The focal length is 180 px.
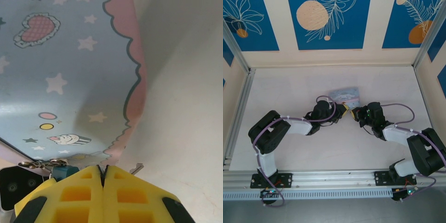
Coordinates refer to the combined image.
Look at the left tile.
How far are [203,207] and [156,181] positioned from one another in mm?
62

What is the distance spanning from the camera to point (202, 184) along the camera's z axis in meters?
0.158

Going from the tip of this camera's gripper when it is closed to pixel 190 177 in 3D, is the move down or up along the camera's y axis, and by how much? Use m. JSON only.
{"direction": "down", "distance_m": 0.025}

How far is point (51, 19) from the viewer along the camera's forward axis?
6.1cm

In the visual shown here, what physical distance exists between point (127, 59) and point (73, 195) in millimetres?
56

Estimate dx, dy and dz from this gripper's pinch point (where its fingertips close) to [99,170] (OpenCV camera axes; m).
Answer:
(-0.002, -0.006, -0.009)

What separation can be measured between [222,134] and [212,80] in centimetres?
3.8

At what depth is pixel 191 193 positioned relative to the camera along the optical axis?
17.4 cm

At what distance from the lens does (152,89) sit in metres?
0.175

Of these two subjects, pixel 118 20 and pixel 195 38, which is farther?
pixel 195 38

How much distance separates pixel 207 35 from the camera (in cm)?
11.5

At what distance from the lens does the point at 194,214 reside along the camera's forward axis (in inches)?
7.03

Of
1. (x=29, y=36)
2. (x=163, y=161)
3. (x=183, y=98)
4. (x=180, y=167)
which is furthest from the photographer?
(x=163, y=161)

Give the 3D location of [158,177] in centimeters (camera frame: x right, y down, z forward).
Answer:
(5.4, 7.6, 21.3)

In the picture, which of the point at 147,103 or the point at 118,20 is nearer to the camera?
the point at 118,20

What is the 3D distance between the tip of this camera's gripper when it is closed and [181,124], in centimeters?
9.2

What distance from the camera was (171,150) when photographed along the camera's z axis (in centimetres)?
17.8

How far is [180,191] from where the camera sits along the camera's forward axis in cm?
18.6

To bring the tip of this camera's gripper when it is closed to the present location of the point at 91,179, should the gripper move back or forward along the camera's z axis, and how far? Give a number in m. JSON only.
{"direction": "back", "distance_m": 0.018}

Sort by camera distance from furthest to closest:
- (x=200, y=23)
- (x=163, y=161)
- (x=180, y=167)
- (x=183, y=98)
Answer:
(x=163, y=161) → (x=180, y=167) → (x=183, y=98) → (x=200, y=23)

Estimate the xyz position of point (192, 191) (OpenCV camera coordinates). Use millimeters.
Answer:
(74, 74, 171)

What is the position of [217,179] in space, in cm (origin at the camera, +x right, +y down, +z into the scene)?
(8.1, 5.2, 14.3)

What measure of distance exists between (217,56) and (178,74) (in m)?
0.032

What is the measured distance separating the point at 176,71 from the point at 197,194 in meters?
0.112

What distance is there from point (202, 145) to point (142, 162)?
10.2 cm

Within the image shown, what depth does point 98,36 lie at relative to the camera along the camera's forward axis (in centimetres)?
6.2
